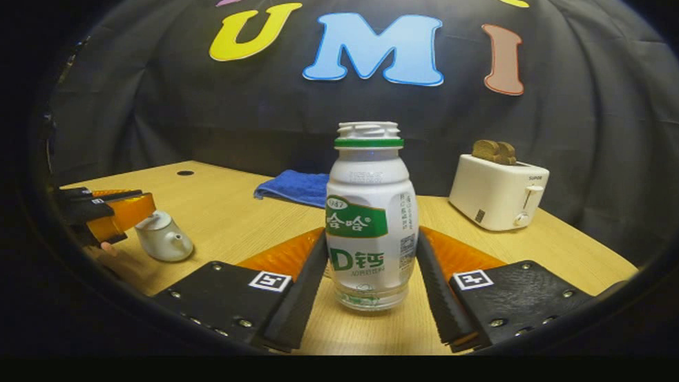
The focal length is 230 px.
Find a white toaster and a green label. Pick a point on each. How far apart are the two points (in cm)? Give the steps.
White toaster: pixel (499, 193), depth: about 34.0 cm
Green label: pixel (369, 220), depth: about 11.5 cm
Gap in the image plane: about 23.0 cm
Depth gap = 34.0 - 11.5 = 22.5 cm
Total distance = sqrt(gap in the image plane^2 + depth gap^2) = sqrt(23.0^2 + 22.5^2) = 32.2 cm
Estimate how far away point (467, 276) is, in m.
0.076
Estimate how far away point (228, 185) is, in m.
0.488
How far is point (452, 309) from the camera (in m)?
0.064
